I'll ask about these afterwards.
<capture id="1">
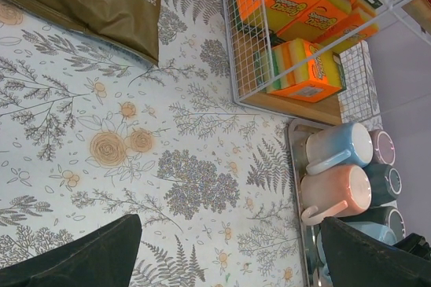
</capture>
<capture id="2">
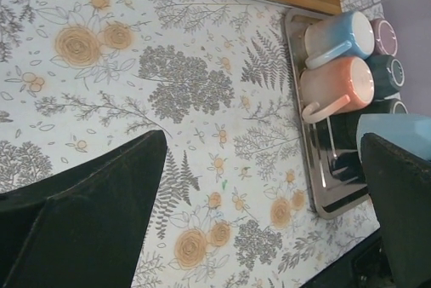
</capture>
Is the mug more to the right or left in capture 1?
right
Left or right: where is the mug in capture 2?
right
